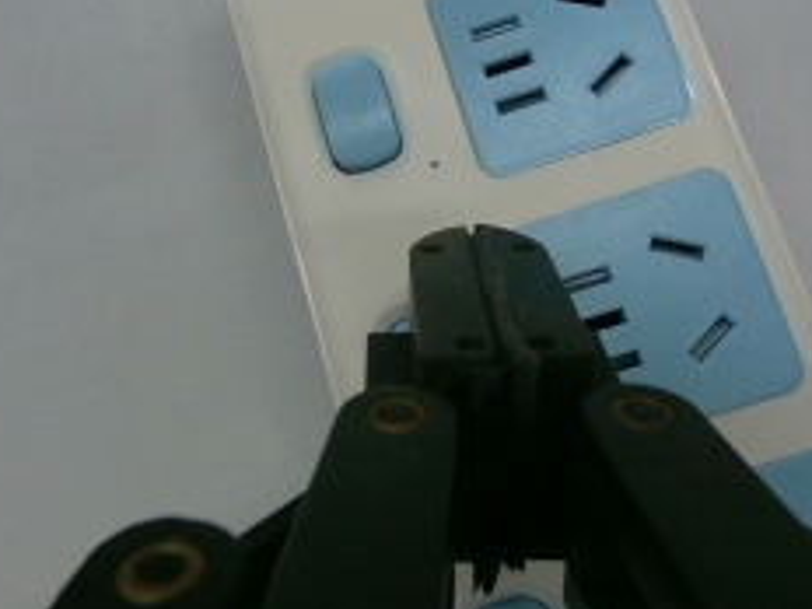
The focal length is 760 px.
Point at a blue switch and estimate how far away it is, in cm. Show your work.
Pixel: (351, 89)
Opposite edges: (340, 54), (371, 169)
Span in pixels = sqrt((371 - 340)^2 + (169 - 54)^2) = 119 px
Actual span: about 2.0 cm
Distance = focal length * actual span / span in pixels = 760 * 2.0 / 119 = 12.8 cm
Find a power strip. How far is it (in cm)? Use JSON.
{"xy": [484, 85], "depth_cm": 11.8}
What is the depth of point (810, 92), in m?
0.144
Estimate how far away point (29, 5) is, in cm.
16.5
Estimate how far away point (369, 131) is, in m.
0.118
